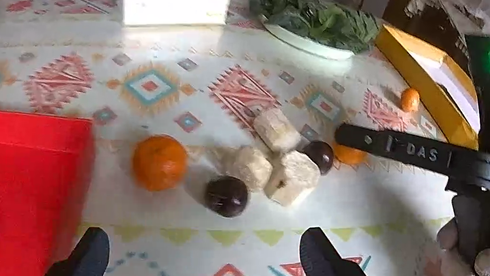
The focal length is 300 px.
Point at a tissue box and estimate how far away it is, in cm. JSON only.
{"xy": [151, 2], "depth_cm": 32.2}
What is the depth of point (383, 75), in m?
0.395
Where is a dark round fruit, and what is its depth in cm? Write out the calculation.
Location: (226, 192)
Edges: (206, 189), (247, 203)
Apparent size = √((247 − 206)² + (203 − 189)²) = 43 px
Actual size ≈ 2.7 cm
Distance from the camera = focal length × actual size / apparent size = 300 × 2.7 / 43 = 18.8 cm
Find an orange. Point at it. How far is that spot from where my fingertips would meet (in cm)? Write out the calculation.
Where the fingertips would meet: at (204, 228), depth ≈ 13.1 cm
Orange: at (159, 162), depth ≈ 17.8 cm
Ahead = object depth − fingertip depth = 17.8 − 13.1 = 4.7 cm
Right of the fingertips ≈ -2.8 cm
Down from the fingertips ≈ -2.8 cm
Distance = √(ahead² + right² + down²) = √(4.7² + (-2.8)² + (-2.8)²) = 6.1 cm
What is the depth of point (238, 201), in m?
0.181
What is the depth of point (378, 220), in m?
0.211
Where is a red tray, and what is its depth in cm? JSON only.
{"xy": [22, 164], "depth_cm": 18.6}
